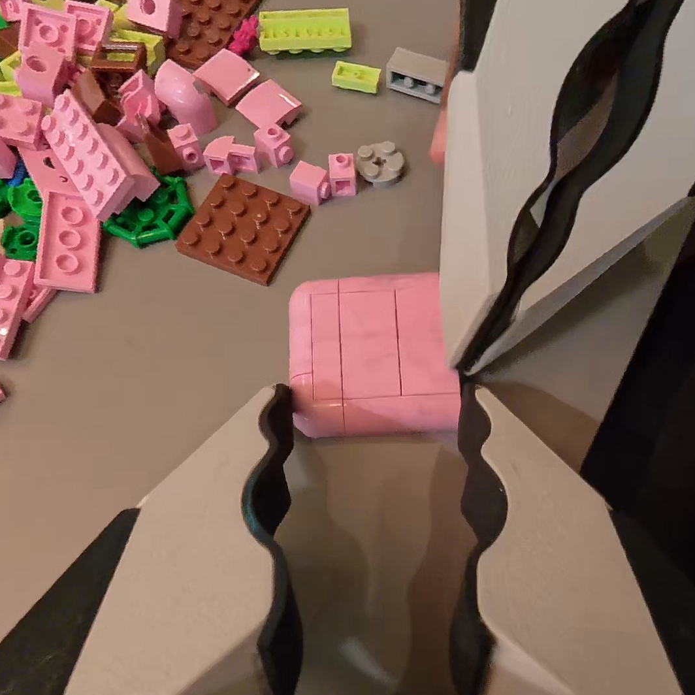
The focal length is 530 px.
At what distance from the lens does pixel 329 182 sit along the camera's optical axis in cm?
18.7

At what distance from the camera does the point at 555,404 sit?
15.0 cm

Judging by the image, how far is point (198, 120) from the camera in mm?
201

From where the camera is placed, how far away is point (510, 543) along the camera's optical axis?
0.080 meters

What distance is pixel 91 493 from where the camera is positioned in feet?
0.477

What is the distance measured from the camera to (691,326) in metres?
0.161

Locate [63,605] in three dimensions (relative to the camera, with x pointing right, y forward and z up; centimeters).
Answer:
(-4.0, 7.2, -3.8)

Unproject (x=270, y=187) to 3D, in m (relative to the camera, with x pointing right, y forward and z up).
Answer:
(-0.025, 0.194, 0.050)

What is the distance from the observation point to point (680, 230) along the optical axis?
0.177m

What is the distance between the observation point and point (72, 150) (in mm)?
187

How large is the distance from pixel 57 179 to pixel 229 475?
13.6 centimetres

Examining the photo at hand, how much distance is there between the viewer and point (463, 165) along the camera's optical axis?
12.4cm

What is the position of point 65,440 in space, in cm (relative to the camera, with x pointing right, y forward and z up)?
(-8.0, 15.3, -2.9)
